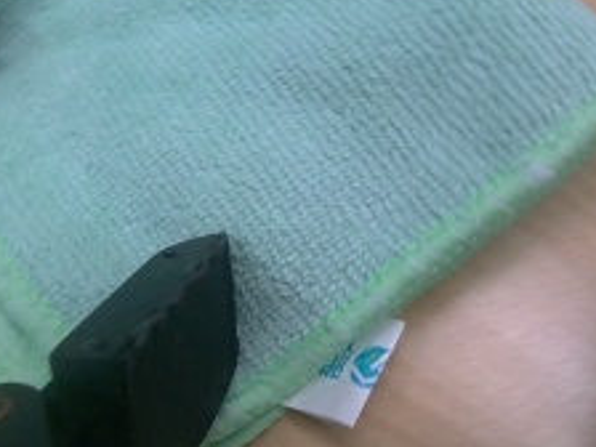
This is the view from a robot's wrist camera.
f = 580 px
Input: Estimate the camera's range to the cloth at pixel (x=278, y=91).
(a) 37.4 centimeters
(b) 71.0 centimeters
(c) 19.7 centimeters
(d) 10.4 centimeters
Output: d
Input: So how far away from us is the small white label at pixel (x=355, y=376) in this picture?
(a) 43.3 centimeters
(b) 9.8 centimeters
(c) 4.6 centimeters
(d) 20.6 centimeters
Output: b
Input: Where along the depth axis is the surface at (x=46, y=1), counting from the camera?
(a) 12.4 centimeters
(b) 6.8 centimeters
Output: a
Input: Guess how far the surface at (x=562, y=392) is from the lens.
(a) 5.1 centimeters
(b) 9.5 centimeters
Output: b
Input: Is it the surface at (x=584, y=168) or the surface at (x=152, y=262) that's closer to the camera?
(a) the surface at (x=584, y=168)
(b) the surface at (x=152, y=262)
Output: b
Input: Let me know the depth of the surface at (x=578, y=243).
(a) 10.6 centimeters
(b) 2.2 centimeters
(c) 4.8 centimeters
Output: a
